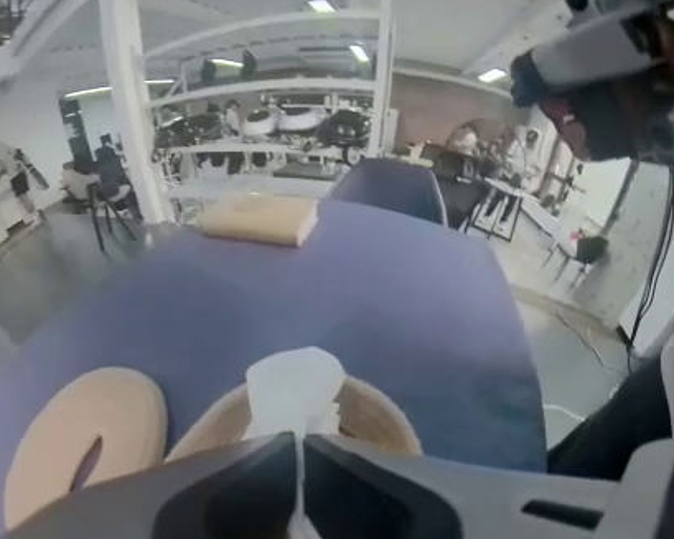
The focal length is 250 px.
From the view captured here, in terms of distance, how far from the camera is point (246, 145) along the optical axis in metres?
1.77

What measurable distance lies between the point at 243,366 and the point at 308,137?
175.3 cm

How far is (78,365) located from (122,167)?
3.49 metres

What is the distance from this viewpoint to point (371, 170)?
0.96m

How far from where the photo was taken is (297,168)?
2.66 meters

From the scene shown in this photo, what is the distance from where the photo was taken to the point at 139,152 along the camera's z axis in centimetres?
179.8

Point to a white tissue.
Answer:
(299, 384)

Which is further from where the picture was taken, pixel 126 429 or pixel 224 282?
pixel 224 282

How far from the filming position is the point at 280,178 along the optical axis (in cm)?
251.5

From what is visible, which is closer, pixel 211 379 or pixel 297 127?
pixel 211 379

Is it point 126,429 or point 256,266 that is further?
point 256,266

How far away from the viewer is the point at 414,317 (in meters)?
0.35

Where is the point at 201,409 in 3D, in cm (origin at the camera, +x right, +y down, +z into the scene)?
(-13.1, 13.6, 19.5)

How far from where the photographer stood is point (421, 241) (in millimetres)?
553

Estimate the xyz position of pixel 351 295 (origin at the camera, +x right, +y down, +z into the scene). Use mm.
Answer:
(23, 39, 374)

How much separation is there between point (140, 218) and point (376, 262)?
3015 millimetres

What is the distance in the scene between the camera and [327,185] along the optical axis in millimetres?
2361

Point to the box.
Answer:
(393,416)

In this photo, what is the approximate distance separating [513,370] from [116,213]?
8.874 ft
